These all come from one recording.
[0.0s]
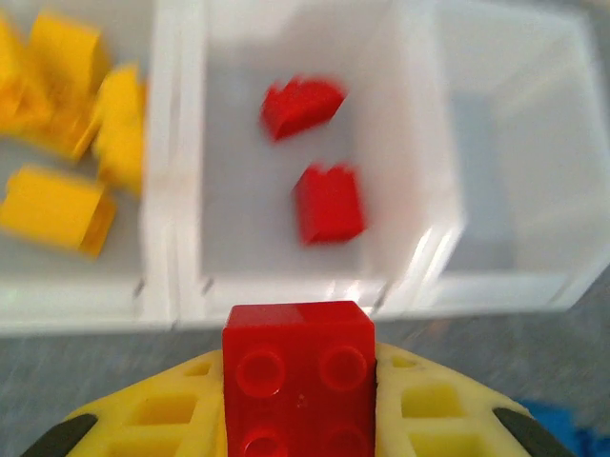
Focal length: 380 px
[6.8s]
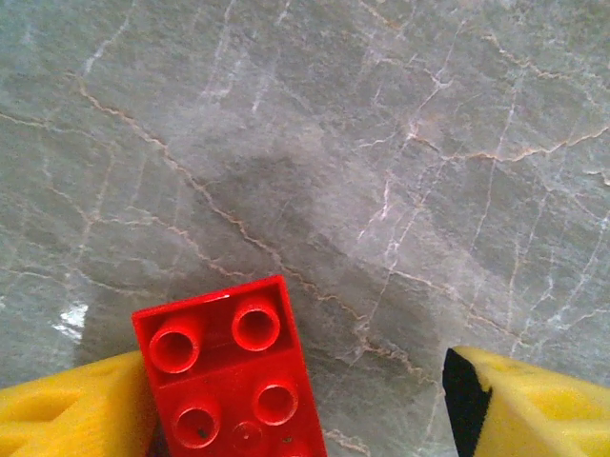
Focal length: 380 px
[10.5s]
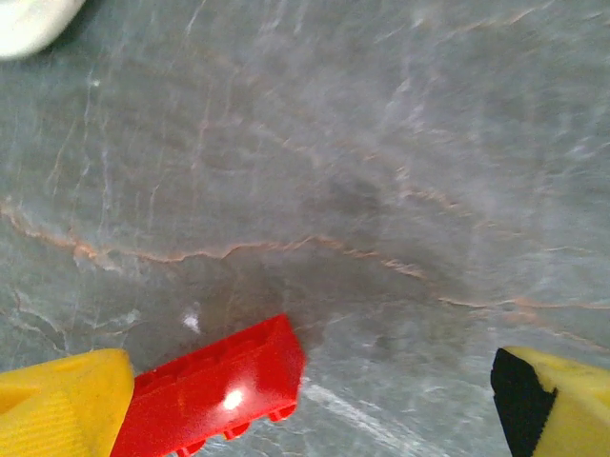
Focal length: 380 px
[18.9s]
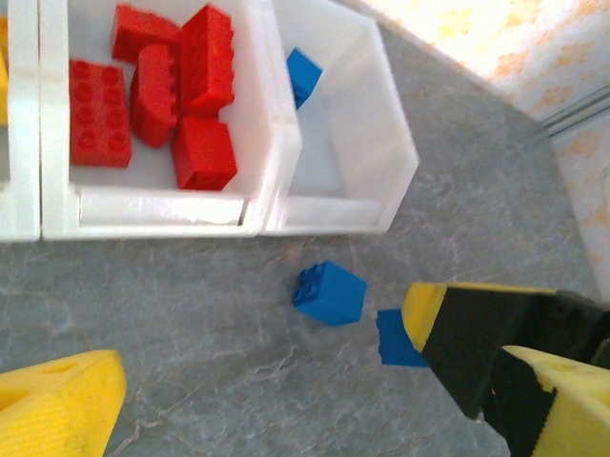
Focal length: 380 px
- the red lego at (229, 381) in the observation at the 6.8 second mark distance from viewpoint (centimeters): 7.3
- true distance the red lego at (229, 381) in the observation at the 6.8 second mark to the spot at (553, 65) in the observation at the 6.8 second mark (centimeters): 11.6
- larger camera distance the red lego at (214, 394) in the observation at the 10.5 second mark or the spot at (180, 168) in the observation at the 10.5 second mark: spot at (180, 168) in the observation at the 10.5 second mark
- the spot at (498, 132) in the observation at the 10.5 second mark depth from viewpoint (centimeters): 12.6
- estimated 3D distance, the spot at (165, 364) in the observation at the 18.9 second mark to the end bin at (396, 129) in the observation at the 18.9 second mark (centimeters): 23.5
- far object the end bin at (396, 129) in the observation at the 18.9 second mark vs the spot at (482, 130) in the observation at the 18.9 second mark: spot at (482, 130) in the observation at the 18.9 second mark
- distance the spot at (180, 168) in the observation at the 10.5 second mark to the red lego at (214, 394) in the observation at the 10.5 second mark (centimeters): 7.9
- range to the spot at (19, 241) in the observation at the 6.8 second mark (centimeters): 8.8
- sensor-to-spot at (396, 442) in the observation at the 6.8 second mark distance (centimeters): 10.4
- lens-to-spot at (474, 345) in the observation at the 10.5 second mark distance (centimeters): 13.1
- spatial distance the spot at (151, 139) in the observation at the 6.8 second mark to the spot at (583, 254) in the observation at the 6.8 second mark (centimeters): 12.3
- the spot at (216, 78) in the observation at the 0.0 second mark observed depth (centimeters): 24.7
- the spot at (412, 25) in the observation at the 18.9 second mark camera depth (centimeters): 53.2
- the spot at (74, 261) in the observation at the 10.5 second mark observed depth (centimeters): 14.4
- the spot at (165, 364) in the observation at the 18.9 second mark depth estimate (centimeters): 21.9
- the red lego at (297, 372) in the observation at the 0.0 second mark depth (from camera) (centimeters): 7.6
